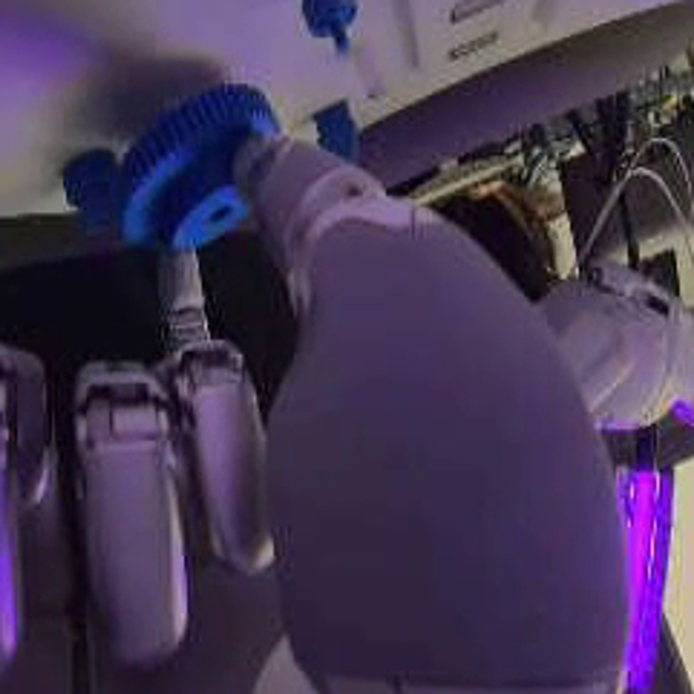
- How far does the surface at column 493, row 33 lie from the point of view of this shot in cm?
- about 16.3 centimeters
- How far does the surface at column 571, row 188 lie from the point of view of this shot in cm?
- about 125.7 centimeters
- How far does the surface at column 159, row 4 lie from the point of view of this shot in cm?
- about 7.3 centimeters
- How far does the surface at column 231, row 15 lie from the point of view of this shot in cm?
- about 9.1 centimeters
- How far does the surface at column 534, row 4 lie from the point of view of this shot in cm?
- about 14.2 centimeters
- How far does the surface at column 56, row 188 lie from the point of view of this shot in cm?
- about 12.1 centimeters
